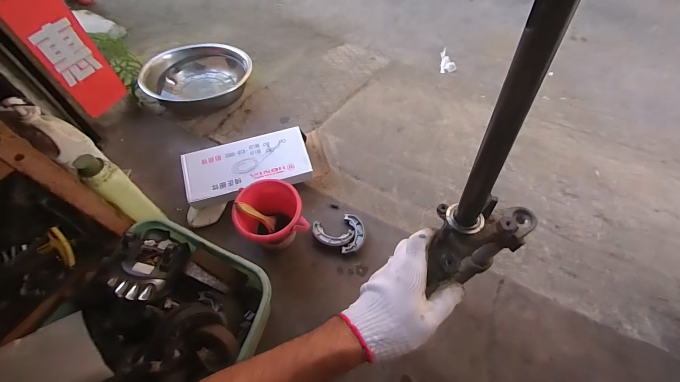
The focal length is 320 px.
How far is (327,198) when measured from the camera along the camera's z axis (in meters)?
0.884

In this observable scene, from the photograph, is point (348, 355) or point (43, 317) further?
point (43, 317)

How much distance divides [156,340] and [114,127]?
2.493 feet

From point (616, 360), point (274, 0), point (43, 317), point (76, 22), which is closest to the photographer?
point (43, 317)

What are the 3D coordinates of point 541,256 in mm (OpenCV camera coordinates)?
(513, 166, 816)

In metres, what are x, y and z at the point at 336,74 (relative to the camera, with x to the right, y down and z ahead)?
(-0.013, -0.482, 1.302)

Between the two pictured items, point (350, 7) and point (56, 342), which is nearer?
point (56, 342)

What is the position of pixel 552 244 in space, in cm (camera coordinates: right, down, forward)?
(55.6, 14.0, 83.7)

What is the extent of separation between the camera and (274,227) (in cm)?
77.2

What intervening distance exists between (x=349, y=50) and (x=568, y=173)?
1031 mm

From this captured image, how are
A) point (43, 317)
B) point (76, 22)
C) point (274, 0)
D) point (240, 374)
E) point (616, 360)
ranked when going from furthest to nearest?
1. point (274, 0)
2. point (76, 22)
3. point (616, 360)
4. point (43, 317)
5. point (240, 374)

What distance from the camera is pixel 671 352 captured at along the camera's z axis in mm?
687

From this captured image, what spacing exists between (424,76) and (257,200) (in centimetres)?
104.4

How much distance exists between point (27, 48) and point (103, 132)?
0.277 meters

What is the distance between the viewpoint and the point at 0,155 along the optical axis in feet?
1.341

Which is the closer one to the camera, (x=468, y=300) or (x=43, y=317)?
(x=43, y=317)

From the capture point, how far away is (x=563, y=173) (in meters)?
1.021

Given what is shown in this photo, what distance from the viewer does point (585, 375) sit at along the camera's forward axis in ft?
2.130

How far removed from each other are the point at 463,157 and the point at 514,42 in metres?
0.965

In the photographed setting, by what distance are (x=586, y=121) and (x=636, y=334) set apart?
87.5 centimetres

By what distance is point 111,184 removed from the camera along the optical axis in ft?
2.056

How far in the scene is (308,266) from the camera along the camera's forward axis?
772 mm

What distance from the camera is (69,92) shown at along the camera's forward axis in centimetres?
84.9
